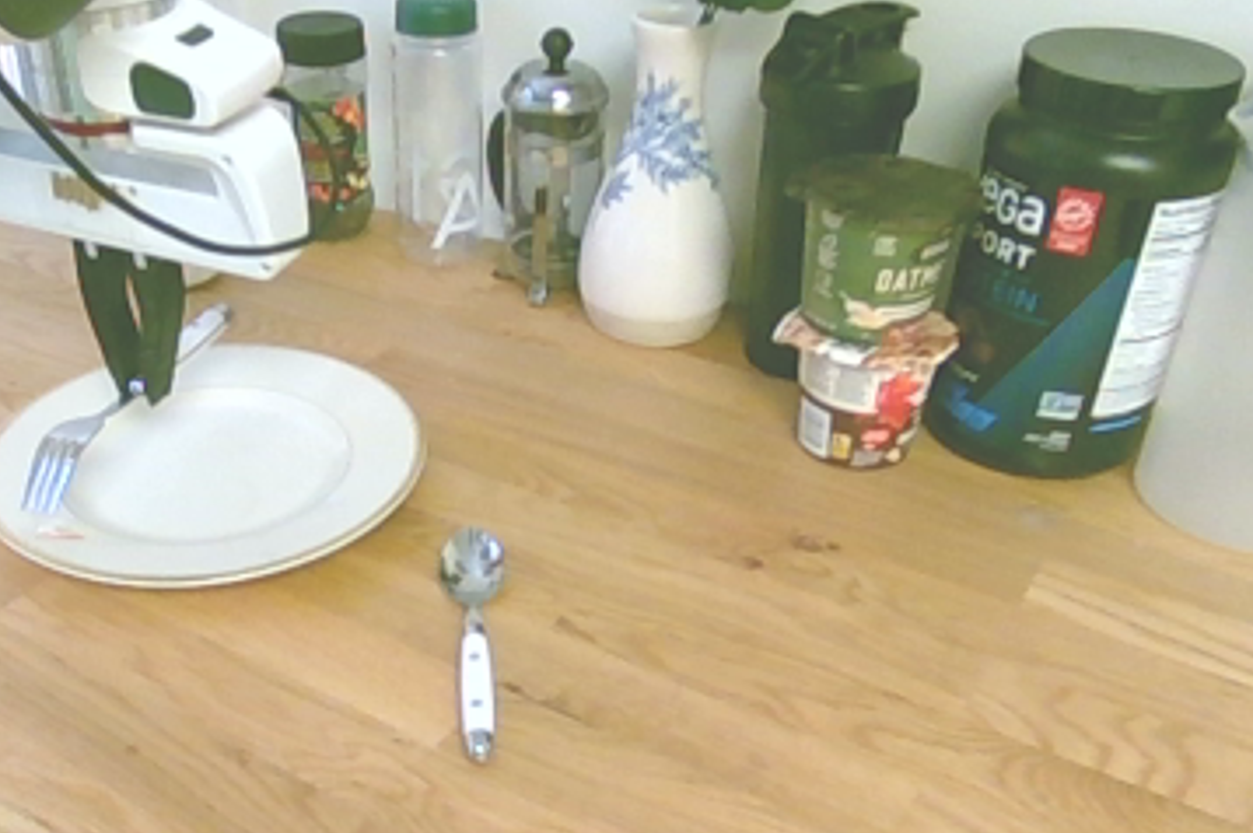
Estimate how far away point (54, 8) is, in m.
0.527
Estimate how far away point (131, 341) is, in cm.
74.6
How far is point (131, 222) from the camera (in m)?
0.679
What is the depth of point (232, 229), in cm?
65.6
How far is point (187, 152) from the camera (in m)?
0.640
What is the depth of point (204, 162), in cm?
64.4
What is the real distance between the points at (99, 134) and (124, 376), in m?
0.147
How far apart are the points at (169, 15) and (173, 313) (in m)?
0.159
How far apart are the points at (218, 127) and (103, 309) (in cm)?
15.0
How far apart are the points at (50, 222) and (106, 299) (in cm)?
4.7
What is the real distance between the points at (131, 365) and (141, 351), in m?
0.016
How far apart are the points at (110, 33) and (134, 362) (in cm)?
19.2
